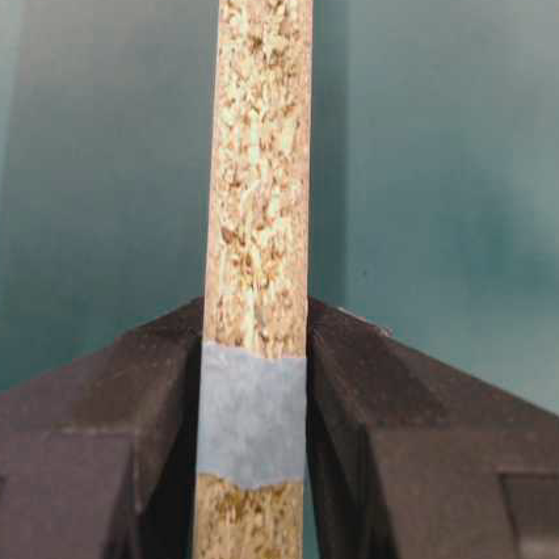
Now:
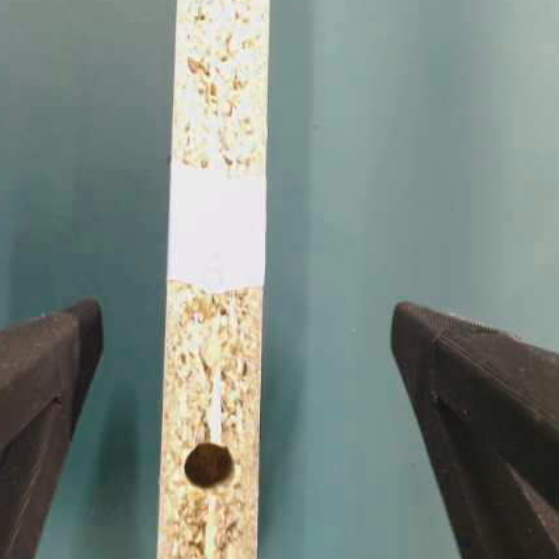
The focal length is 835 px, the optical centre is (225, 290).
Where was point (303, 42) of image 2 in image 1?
[338, 188]
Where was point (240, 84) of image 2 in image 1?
[278, 255]
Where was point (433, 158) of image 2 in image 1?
[477, 311]
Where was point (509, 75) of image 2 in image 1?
[557, 223]
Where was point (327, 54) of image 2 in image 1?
[363, 200]
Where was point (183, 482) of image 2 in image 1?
out of view
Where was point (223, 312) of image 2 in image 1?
[258, 511]
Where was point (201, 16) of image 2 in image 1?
[236, 182]
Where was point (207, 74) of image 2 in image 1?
[243, 244]
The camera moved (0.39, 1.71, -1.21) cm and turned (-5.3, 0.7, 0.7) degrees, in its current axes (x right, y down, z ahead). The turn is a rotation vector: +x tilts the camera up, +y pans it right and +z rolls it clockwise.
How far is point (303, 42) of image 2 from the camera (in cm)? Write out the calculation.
Same point in image 1: (338, 188)
Lens distortion: small
With the camera's turn undone = (338, 188) rotated by (5.3, -0.7, -0.7) degrees = (328, 107)
Disparity in y = 107 - 42 = 65 px
Pixels from centre = 107 - 290 = -183 px
Depth = (focal length · move down - pixels from centre · move ahead) / disparity = (835 · 1.71 - (-183) · (-1.21)) / 65 = (1427.85 - 221.43) / 65 = 1206.42 / 65 = 18.6 cm
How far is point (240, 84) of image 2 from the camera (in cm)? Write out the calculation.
Same point in image 1: (278, 255)
Lens distortion: small
With the camera's turn undone = (278, 255) rotated by (5.3, -0.7, -0.7) degrees = (267, 177)
Disparity in y = 177 - 84 = 93 px
Pixels from centre = 177 - 290 = -113 px
Depth = (focal length · move down - pixels from centre · move ahead) / disparity = (835 · 1.71 - (-113) · (-1.21)) / 93 = (1427.85 - 136.73) / 93 = 1291.12 / 93 = 13.9 cm
